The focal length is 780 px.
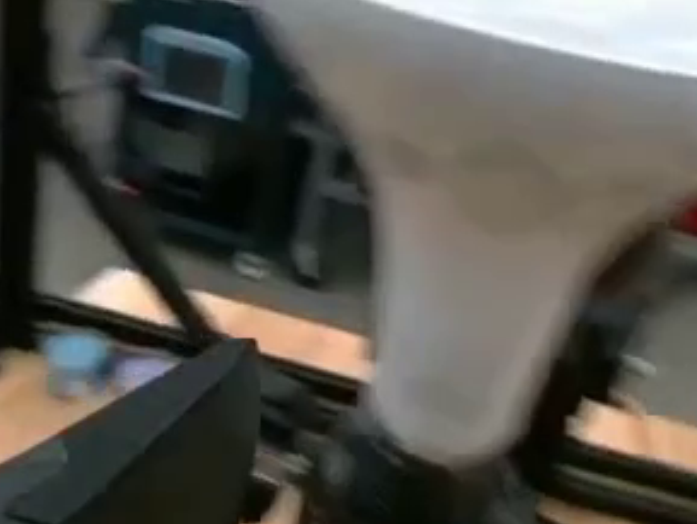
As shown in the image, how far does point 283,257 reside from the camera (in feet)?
8.755

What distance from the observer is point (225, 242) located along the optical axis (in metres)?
2.651

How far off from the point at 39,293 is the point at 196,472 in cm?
70.0

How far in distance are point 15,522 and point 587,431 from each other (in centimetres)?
78.1

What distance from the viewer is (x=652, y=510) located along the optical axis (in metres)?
0.668

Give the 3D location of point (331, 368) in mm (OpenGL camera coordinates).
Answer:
(-15, -107, -801)

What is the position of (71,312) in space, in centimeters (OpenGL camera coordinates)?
(-25.8, -4.7, -76.0)

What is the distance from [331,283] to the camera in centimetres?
258.7

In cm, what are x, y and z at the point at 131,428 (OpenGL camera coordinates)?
(-2.1, -1.6, -7.7)

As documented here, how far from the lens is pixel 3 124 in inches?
25.51

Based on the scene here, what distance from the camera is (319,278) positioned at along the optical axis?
2.582m

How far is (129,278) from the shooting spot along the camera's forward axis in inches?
34.42

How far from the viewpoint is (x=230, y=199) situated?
2.675 meters

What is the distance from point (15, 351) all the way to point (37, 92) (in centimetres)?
25.0

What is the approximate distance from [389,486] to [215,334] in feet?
1.809

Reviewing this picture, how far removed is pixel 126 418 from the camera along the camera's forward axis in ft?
0.261
